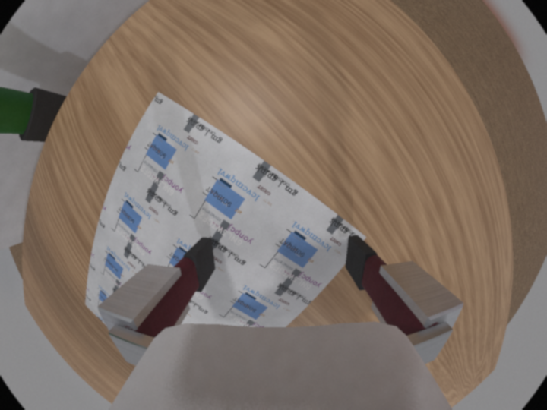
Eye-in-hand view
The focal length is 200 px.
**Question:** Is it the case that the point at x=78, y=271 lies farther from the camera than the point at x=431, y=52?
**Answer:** yes

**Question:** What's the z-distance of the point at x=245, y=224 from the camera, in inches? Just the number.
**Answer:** 5.7

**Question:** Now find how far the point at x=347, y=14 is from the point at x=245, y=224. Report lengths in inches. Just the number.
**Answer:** 8.4

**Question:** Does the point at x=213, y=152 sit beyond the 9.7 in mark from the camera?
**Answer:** no

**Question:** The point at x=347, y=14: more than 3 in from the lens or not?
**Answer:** yes

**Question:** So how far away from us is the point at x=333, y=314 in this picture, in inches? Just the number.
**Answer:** 6.2

